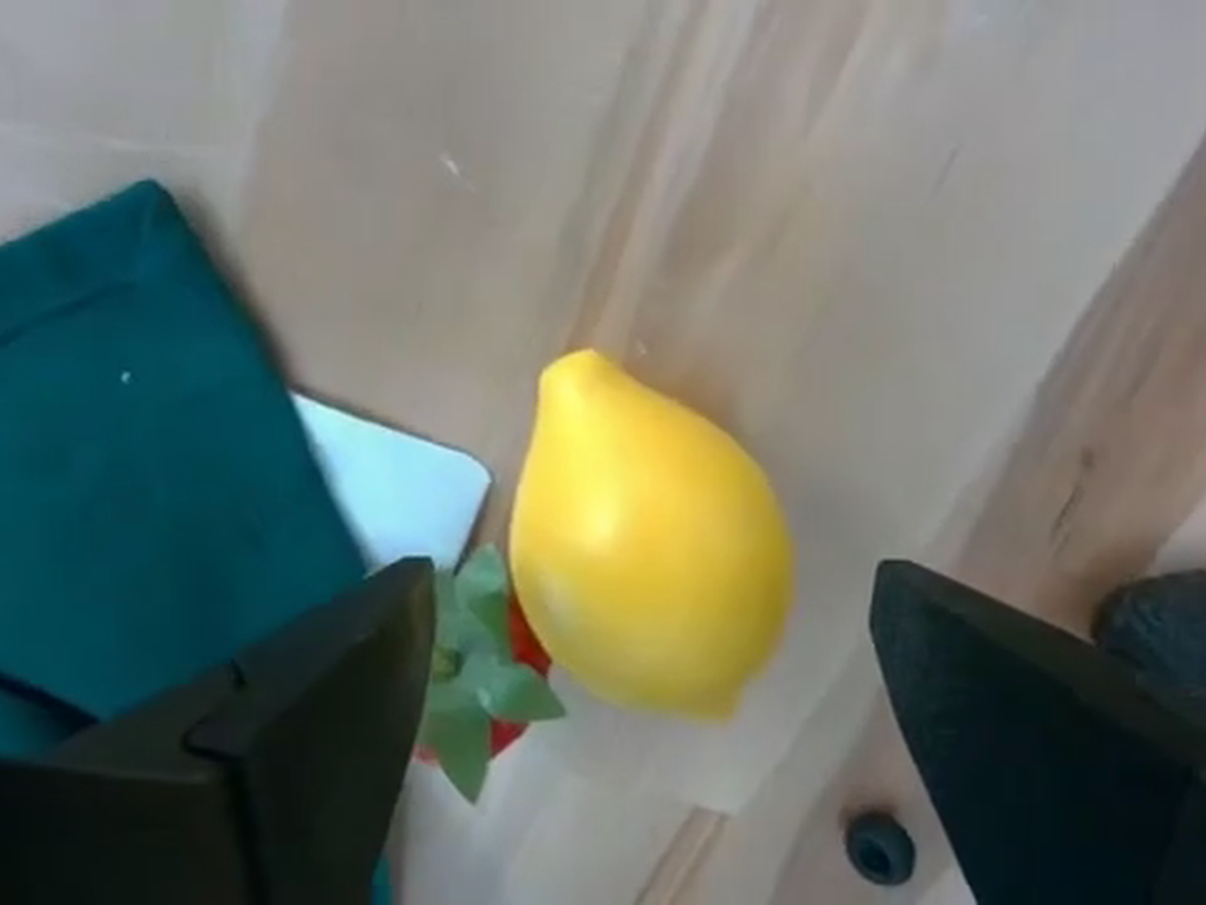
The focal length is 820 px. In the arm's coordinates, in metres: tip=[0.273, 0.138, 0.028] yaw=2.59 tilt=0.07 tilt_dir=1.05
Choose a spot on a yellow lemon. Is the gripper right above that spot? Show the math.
Yellow lemon: pixel (651, 534)
Where the gripper would land: (668, 560)
Gap right in the picture ≈ -0.002 m
Gap up in the picture ≈ 0.005 m
Picture right, in the arm's axes = (cos(yaw), sin(yaw)) = (cos(2.59), sin(2.59)) = (-0.852, 0.524)
Picture up, in the arm's axes = (-sin(yaw), cos(yaw)) = (-0.524, -0.852)
Move = gap right × picture right + gap up × picture up = -0.002 × (-0.852, 0.524) + 0.005 × (-0.524, -0.852) = (-0.001, -0.005) m
New position = tip + move = (0.273, 0.138) + (-0.001, -0.005) = (0.272, 0.133) m
Distance to move = √((-0.001)² + (-0.005)²) = 0.005 m
Lined up (within 0.02 m)? 0.005 < 0.02, so yes
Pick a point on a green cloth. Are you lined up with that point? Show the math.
Green cloth: pixel (28, 478)
Where the gripper would land: (668, 560)
Gap right in the picture ≈ -0.108 m
Gap up in the picture ≈ 0.004 m
Picture right, in the arm's axes = (cos(yaw), sin(yaw)) = (cos(2.59), sin(2.59)) = (-0.852, 0.524)
Picture up, in the arm's axes = (-sin(yaw), cos(yaw)) = (-0.524, -0.852)
Move = gap right × picture right + gap up × picture up = -0.108 × (-0.852, 0.524) + 0.004 × (-0.524, -0.852) = (0.090, -0.060) m
New position = tip + move = (0.273, 0.138) + (0.090, -0.060) = (0.363, 0.078) m
Distance to move = √(0.090² + (-0.060)²) = 0.108 m
Lined up (within 0.02 m)? 0.108 ≥ 0.02, so no
